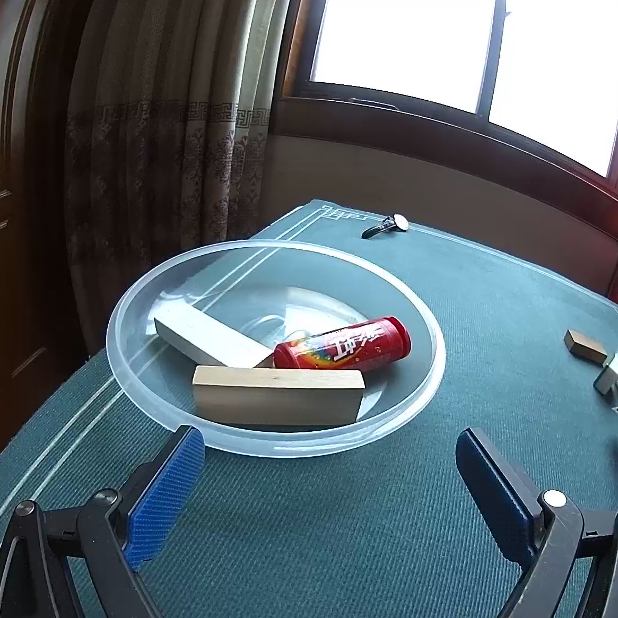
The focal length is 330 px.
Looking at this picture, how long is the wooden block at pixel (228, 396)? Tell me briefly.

About 8.7 centimetres, I think.

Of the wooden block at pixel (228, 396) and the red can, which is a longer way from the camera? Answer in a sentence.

The red can lies farther out.

